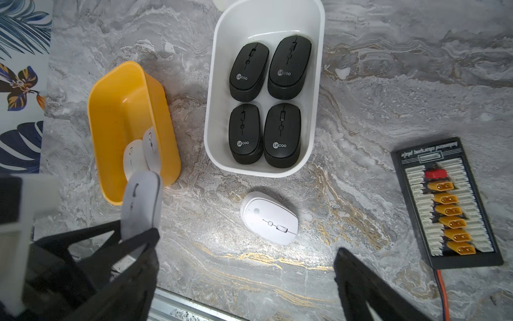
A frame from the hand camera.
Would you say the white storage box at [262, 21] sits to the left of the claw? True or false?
False.
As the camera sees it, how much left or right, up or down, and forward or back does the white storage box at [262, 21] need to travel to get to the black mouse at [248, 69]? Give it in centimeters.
left by 2.4; down by 7.8; back by 0.4
